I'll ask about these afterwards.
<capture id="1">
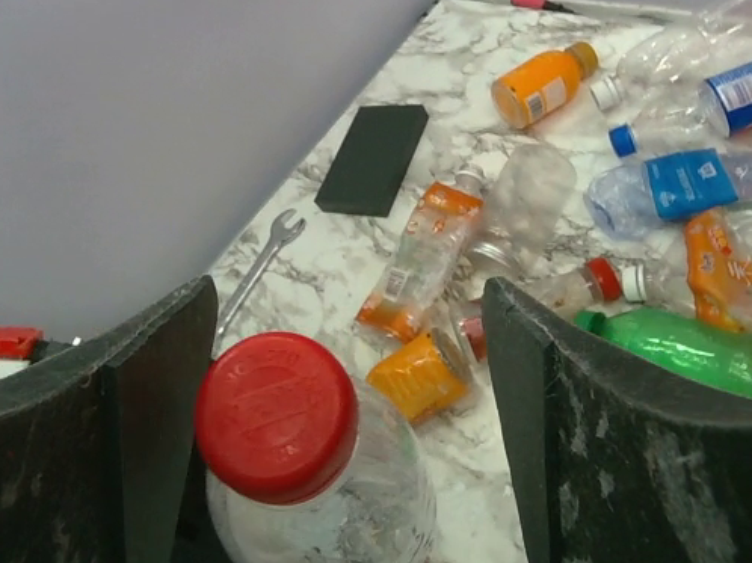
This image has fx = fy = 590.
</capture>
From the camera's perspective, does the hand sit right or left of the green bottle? left
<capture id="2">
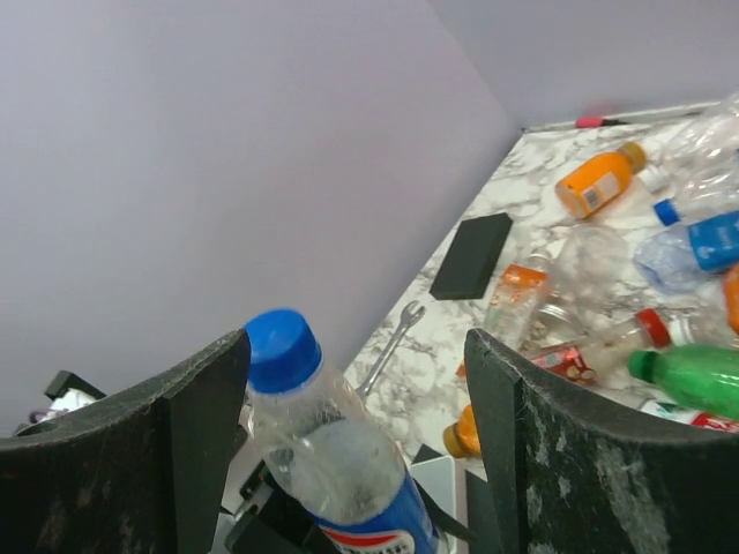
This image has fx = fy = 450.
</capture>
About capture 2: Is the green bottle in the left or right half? right
